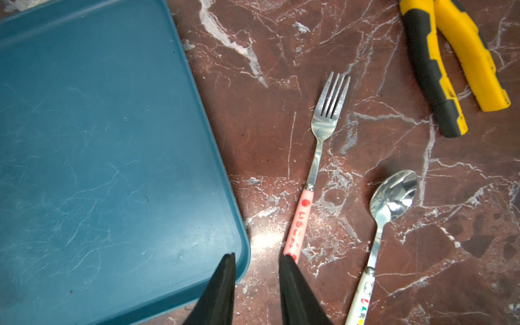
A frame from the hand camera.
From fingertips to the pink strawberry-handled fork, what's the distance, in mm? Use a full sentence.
Measured from the fingertips, the pink strawberry-handled fork is 143 mm away.
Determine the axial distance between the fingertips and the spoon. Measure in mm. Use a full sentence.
Looking down the gripper's axis, the fingertips are behind the spoon by 70 mm.
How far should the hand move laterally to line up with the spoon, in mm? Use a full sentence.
The left/right displacement of the spoon relative to the tool tip is 121 mm to the right.
